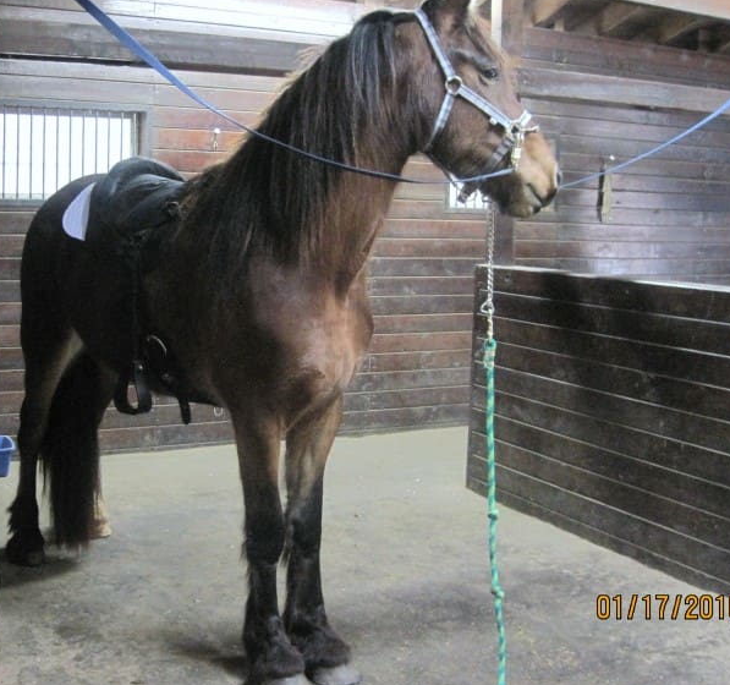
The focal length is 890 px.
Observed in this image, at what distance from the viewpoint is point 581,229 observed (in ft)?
19.2

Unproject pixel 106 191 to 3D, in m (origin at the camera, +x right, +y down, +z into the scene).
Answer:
(-0.84, -0.49, 2.89)

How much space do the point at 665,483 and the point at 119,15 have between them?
133 inches

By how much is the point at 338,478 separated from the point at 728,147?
402cm

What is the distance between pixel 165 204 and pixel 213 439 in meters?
2.39

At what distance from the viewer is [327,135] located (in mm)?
2084

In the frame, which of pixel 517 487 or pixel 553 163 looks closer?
pixel 553 163

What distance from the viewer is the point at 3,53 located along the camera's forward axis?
3.45 meters

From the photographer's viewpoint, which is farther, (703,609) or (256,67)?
(256,67)

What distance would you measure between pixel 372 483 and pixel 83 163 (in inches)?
84.2

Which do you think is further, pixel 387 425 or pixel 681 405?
pixel 387 425

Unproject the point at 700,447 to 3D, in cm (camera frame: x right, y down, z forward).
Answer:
(109, 34, 288)

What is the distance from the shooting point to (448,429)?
5299mm

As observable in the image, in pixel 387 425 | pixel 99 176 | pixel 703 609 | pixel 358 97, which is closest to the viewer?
pixel 358 97

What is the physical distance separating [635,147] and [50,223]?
4211 millimetres

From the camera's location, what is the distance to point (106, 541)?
3317 millimetres

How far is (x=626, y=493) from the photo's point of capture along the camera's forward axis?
3.20 m

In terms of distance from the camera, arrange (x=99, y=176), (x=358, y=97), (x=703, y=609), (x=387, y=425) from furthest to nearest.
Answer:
(x=387, y=425), (x=99, y=176), (x=703, y=609), (x=358, y=97)

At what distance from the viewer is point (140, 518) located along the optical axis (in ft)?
11.8

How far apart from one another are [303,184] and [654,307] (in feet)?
4.93

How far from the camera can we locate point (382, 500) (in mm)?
3870

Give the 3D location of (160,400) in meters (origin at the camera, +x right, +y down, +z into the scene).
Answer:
(-1.06, 0.30, 4.63)

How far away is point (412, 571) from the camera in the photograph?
305cm
